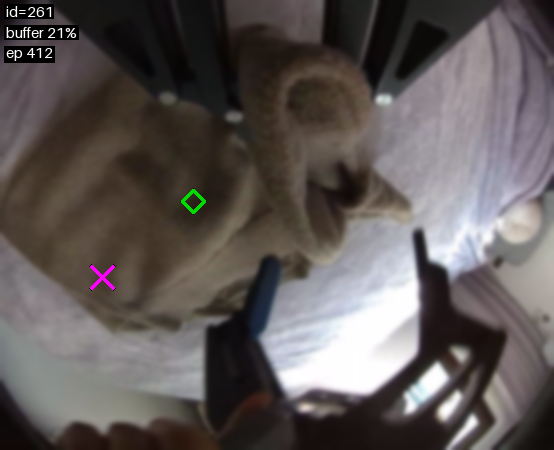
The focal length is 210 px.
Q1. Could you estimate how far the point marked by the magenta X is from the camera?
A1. around 5.5 inches

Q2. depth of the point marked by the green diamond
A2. around 6.0 inches

